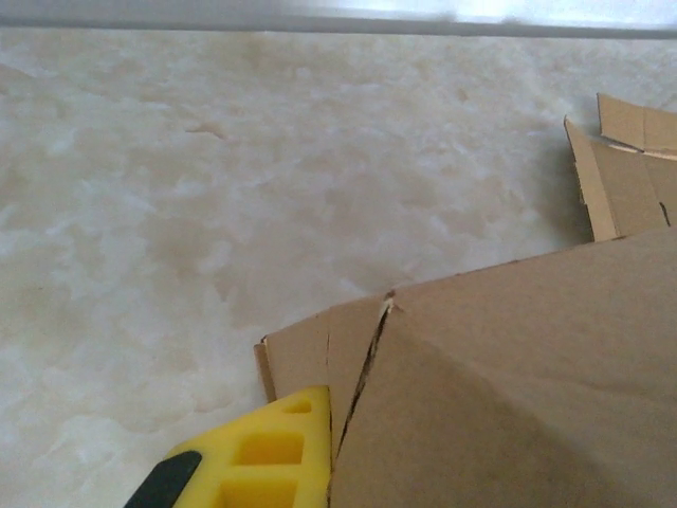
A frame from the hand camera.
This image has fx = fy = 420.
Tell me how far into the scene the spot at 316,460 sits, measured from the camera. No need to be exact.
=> Roughly 6 centimeters.
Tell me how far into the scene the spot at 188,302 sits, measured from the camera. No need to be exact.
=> Roughly 25 centimeters.
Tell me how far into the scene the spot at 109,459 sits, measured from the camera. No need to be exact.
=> Roughly 20 centimeters.
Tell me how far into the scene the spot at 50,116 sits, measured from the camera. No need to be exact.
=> Roughly 29 centimeters.
